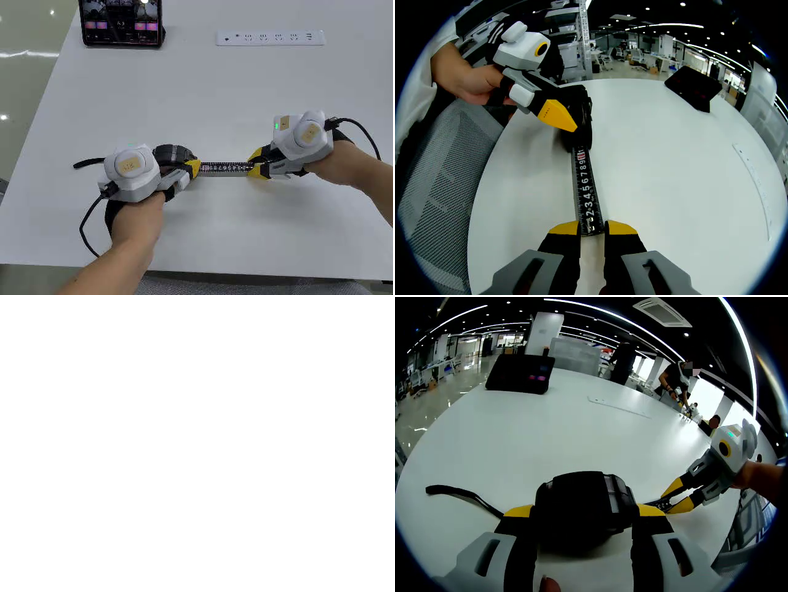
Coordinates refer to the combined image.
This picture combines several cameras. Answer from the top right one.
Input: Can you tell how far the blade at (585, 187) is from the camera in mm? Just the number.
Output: 135
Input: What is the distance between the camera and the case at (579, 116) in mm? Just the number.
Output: 169
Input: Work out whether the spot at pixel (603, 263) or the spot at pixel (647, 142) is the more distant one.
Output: spot at pixel (647, 142)
